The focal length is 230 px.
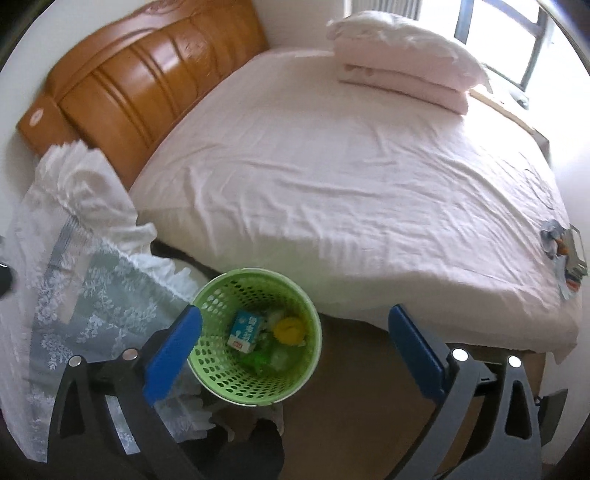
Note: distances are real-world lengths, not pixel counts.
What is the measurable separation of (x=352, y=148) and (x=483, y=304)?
0.560 m

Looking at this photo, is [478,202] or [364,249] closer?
[364,249]

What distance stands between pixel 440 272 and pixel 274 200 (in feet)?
1.369

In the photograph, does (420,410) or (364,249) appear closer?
(364,249)

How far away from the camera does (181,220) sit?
21.55 inches

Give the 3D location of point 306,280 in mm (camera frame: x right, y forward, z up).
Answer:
(27, 475, -76)

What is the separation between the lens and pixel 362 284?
17.74 inches

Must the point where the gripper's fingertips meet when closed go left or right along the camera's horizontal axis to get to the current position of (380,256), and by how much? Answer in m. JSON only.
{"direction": "right", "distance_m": 0.179}

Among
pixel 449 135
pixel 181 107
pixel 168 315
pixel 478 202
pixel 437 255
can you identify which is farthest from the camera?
pixel 181 107

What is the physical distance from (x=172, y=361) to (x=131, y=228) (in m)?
0.311

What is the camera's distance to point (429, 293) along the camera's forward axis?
429mm

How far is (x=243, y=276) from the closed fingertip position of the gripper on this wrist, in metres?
0.338

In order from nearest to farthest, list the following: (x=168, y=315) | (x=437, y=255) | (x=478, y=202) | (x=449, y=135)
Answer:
(x=168, y=315) < (x=437, y=255) < (x=478, y=202) < (x=449, y=135)

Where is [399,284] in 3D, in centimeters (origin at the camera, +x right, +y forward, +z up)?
(22.0, 43.5, -8.4)

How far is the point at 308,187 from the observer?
552 mm

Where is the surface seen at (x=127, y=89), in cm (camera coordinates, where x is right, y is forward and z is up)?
(-56.2, 47.3, 51.7)

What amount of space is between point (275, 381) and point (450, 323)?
1.519 ft

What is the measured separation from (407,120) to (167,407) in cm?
122.8

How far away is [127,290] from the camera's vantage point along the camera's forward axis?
0.303 metres

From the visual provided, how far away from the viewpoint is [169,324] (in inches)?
15.47

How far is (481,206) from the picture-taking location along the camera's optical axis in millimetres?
503

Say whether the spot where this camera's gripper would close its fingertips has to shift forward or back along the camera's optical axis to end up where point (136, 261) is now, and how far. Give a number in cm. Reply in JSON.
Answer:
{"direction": "forward", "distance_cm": 18.4}

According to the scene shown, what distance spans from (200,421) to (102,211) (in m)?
0.650

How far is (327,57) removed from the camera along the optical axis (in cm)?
97.1

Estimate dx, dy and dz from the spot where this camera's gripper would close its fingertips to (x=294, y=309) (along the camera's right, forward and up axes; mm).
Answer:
(0, 429, -128)

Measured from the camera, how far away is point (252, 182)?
57.0cm
